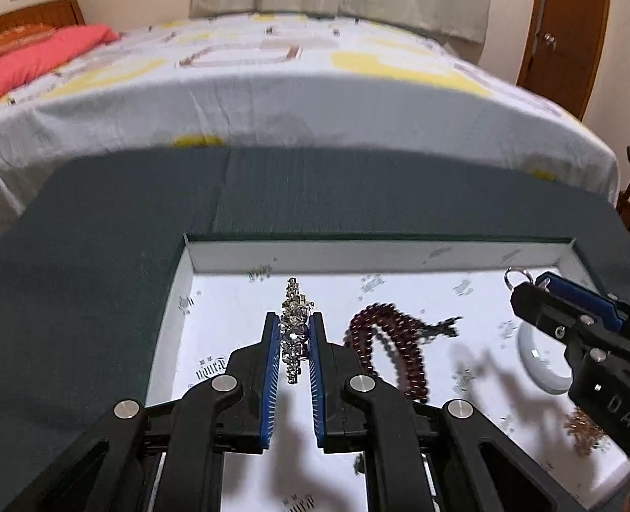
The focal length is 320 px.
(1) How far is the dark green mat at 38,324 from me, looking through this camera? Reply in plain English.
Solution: It's roughly 6.3in from the lens.
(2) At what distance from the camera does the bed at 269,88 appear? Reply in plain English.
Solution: Somewhere near 14.6in.
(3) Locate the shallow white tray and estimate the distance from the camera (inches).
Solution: 242,260, 8.0in
